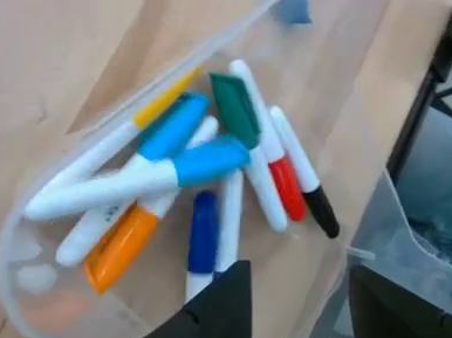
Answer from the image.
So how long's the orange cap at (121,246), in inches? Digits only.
1.4

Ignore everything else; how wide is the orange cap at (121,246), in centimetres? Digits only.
1.5

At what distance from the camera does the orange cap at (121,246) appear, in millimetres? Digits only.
147

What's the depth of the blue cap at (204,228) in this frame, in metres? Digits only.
0.173

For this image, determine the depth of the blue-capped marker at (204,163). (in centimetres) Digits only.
15.3

